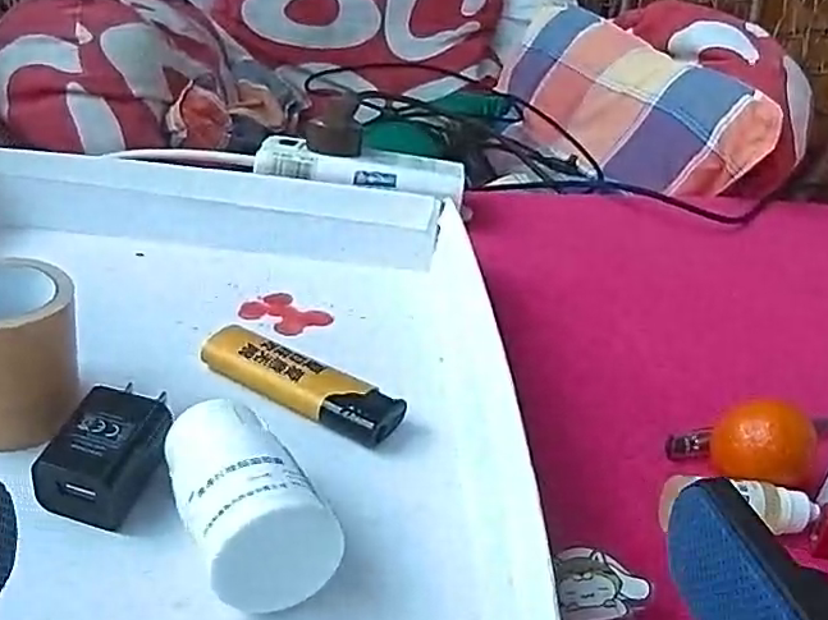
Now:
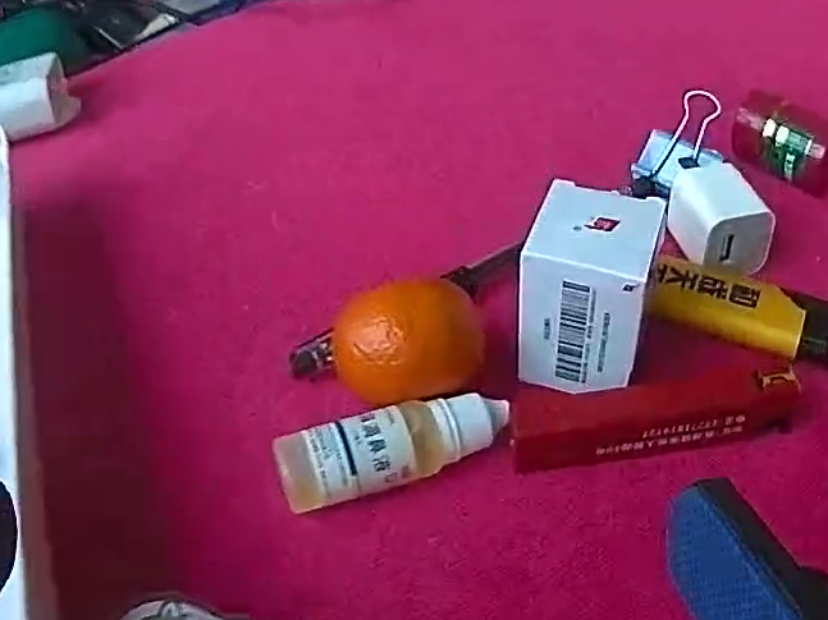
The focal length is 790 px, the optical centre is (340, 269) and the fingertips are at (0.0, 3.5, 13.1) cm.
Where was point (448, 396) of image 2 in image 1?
[788, 488]
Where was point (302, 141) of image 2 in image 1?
[663, 304]
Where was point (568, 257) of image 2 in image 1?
out of view
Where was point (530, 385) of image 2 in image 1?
out of view
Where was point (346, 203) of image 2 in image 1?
[698, 358]
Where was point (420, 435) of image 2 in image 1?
[770, 505]
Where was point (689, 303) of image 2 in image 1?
out of view
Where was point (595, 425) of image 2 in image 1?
out of view
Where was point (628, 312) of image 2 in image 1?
out of view
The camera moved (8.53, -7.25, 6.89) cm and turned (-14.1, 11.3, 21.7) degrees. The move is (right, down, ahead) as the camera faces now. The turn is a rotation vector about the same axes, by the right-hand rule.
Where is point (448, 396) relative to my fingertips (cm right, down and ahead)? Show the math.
In image 1: (788, 488)
Lens distortion: large, but it mostly cancels out here
With the camera's turn undone = (788, 488) rotated by (14.1, -11.3, -21.7) degrees = (608, 148)
Shift in y = 148 - 396 = -248 px
Pixels from centre = 148 - 269 = -121 px
Depth = (focal length * move down - pixels from centre * move ahead) / shift = (790 * (-7.25) - (-121) * 6.89) / (-248) = (-5727.5 - (-833.69)) / (-248) = -4893.81 / (-248) = 19.7 cm
Right of the camera = (x - centre x) * depth / focal length = (448 - 340) * 19.7 / 790 = 2.7 cm
Down from the camera = (y - centre y) * depth / focal length = (396 - 269) * 19.7 / 790 = 3.2 cm
Offset = (right, down, depth) - fingertips = (2.7, 3.2, 19.7) - (0.0, 3.5, 13.1) = (2.7, -0.3, 6.6) cm
Would closing now pinch that exact spot? no
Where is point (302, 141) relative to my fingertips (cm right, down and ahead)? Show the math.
In image 1: (663, 304)
Lens distortion: too large to triangulate
Estimated depth ~ 33.6 cm
Right of the camera = (x - centre x) * depth / focal length = (302 - 340) * 33.6 / 790 = -1.6 cm
Down from the camera = (y - centre y) * depth / focal length = (141 - 269) * 33.6 / 790 = -5.4 cm
Offset = (right, down, depth) - fingertips = (-1.6, -5.4, 33.6) - (0.0, 3.5, 13.1) = (-1.6, -8.9, 20.5) cm
Would closing now pinch that exact spot? no
